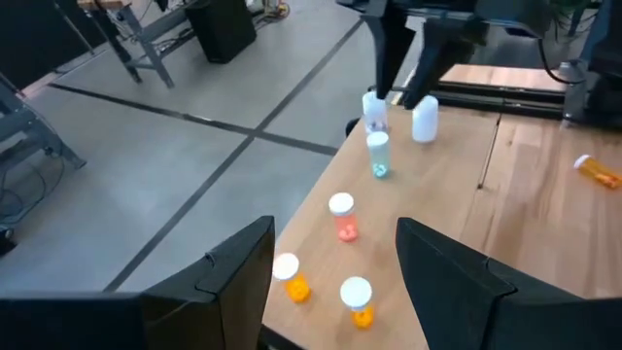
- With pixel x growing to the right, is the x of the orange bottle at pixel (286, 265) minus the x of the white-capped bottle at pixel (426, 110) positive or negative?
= negative
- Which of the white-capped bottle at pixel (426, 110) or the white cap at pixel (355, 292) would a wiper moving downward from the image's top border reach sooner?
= the white-capped bottle
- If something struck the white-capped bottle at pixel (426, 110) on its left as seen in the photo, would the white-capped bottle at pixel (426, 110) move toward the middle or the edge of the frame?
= the edge
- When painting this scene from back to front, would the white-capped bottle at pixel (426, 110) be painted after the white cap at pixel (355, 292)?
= no
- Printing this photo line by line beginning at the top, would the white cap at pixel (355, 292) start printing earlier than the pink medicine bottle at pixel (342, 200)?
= no
